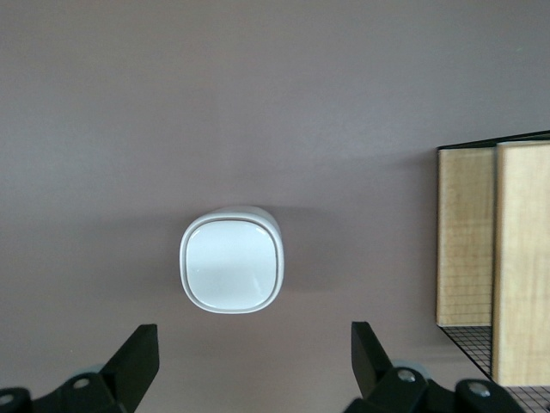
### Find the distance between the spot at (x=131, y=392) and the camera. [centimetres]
approximately 11.5cm

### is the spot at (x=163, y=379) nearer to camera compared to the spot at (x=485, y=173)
no

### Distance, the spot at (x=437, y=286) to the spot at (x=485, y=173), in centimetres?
approximately 19.4cm

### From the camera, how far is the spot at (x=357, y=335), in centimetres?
approximately 12.8cm

